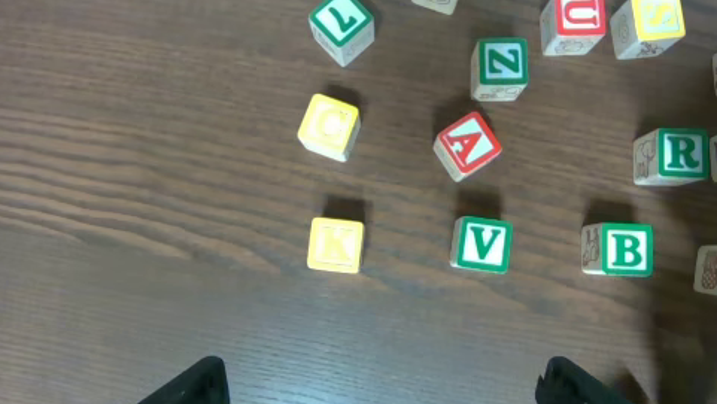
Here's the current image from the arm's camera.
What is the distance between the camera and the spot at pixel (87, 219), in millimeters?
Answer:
326 mm
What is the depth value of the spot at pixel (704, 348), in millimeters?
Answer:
294 mm
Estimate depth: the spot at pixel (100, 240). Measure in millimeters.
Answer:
324 mm
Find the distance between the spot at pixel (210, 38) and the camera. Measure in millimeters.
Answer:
337 mm
